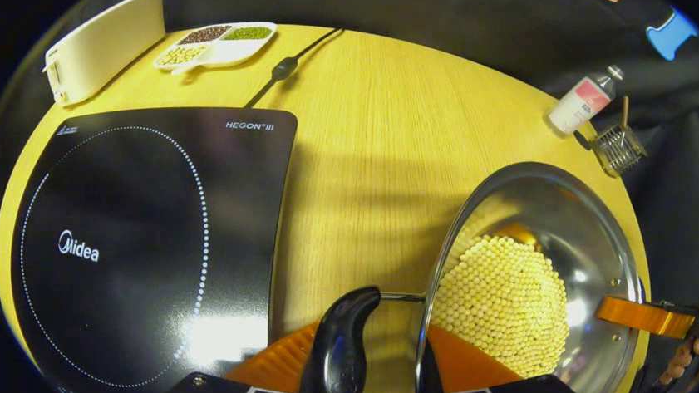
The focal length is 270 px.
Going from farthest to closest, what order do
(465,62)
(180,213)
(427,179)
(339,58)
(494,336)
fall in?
(465,62) > (339,58) > (427,179) > (494,336) > (180,213)

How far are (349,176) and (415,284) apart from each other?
0.110 m

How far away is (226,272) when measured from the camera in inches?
4.61

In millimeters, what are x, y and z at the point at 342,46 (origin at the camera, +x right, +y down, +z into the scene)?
(-15, -251, 333)

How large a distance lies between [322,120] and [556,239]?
0.835 ft

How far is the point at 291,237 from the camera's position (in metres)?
0.182

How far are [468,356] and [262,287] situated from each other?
10.3 centimetres

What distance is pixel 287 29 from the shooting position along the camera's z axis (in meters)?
0.342

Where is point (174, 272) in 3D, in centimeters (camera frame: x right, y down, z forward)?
(-9.2, 4.2, 11.1)

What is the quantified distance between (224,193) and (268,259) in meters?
0.049

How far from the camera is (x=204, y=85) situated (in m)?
0.245

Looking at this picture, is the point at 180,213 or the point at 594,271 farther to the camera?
the point at 594,271

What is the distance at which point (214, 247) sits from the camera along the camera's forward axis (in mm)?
122

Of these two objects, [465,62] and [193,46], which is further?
[465,62]

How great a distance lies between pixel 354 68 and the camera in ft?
0.997

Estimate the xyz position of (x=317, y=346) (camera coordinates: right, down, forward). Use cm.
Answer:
(-1.6, 7.7, 10.3)

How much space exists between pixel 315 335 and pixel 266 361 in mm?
30

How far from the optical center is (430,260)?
193 millimetres

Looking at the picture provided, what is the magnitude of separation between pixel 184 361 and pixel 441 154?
0.916 ft

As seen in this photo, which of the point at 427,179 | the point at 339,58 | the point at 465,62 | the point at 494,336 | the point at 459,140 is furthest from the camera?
the point at 465,62

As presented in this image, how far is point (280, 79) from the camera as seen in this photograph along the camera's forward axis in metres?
0.240

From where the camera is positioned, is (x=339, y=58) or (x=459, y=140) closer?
(x=459, y=140)

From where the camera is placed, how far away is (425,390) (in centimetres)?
7.3
